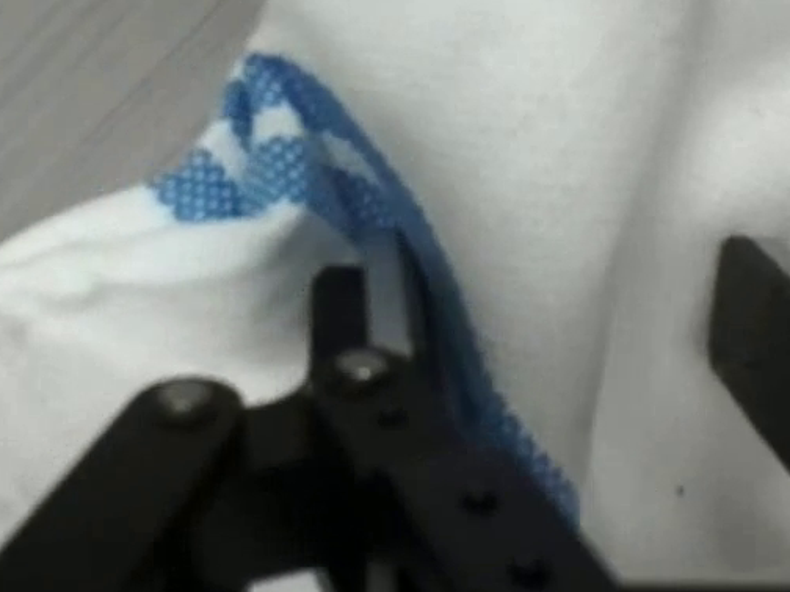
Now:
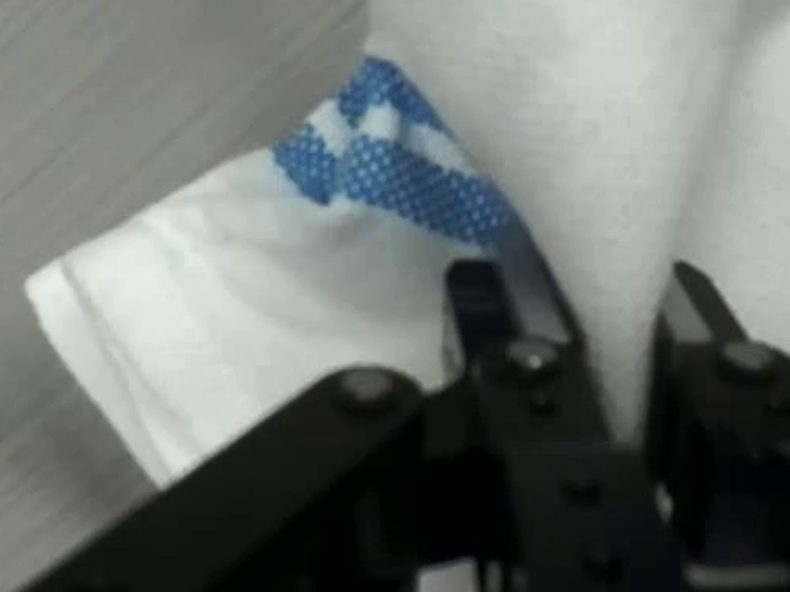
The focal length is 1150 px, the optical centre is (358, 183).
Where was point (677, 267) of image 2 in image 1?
moved
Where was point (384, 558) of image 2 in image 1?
on the gripper
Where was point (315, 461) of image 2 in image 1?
on the gripper
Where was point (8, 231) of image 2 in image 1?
hidden
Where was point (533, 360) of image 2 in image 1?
on the gripper
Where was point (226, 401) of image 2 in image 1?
out of view
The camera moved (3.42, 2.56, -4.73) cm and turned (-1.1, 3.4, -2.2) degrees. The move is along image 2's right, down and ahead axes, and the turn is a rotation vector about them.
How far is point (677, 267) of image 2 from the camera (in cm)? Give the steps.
Match in image 1: it moved, so can't triangulate
Depth by eye ≈ 15.9 cm
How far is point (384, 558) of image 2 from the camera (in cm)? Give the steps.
Match in image 1: it moves with the camera, so can't triangulate
Depth by eye ≈ 12.0 cm
